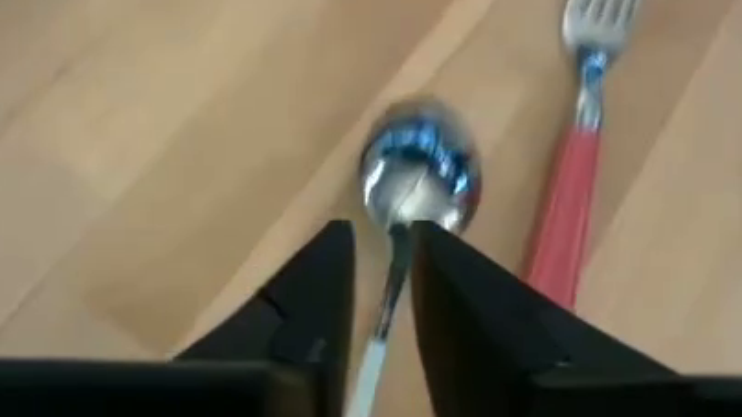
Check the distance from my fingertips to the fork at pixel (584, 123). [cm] 15.3cm
